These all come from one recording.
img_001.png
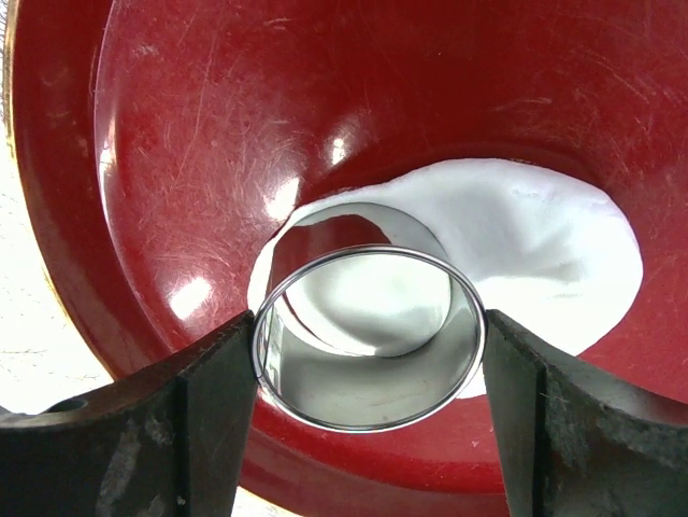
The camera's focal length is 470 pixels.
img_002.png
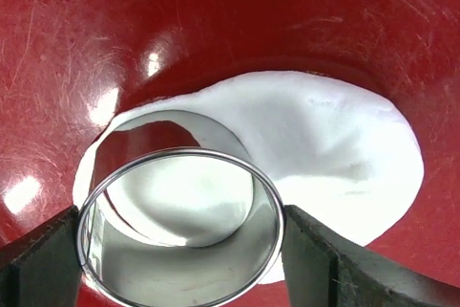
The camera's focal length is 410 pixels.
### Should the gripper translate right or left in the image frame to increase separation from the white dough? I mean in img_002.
left

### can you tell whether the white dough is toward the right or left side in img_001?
right

